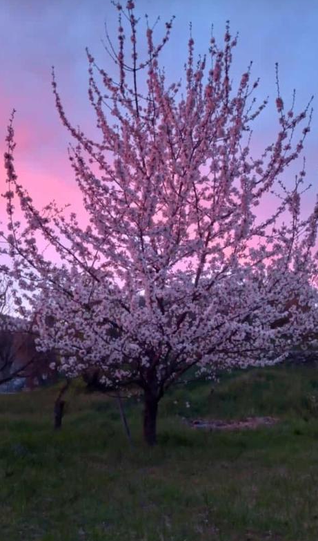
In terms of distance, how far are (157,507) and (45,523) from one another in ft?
4.44

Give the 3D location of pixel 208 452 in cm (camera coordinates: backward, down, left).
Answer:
(-1094, 335, -92)

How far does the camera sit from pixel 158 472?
29.6ft

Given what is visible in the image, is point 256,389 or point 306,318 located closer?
point 306,318

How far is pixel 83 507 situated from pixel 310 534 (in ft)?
8.72

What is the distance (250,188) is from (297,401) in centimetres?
1177

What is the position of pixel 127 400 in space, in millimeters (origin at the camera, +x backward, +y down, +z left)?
(-22691, 4954, 1186)

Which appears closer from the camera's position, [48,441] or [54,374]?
[48,441]

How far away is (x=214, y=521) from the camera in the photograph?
253 inches

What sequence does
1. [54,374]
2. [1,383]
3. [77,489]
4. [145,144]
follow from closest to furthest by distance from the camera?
1. [77,489]
2. [145,144]
3. [1,383]
4. [54,374]

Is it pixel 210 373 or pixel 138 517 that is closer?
pixel 138 517

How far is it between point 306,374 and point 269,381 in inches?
92.8

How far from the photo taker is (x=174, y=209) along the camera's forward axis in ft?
31.3

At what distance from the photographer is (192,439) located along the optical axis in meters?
12.1

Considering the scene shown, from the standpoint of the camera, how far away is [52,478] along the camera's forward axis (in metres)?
8.37

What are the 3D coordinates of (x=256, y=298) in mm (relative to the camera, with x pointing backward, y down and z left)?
(-9149, 424, -1494)

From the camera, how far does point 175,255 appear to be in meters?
9.57

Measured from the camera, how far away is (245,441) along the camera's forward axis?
12.2 m

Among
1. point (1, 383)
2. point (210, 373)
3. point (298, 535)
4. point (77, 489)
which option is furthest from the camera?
point (1, 383)

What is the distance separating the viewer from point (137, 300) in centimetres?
938

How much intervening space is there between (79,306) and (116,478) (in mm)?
2718

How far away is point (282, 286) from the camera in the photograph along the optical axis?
9.78m

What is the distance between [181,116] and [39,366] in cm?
1492
